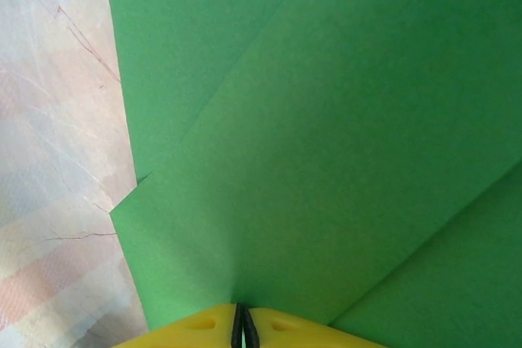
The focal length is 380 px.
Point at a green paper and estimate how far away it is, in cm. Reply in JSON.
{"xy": [390, 91], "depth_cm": 5.1}
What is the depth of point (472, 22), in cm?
4.2
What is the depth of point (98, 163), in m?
0.105
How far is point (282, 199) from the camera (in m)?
0.070
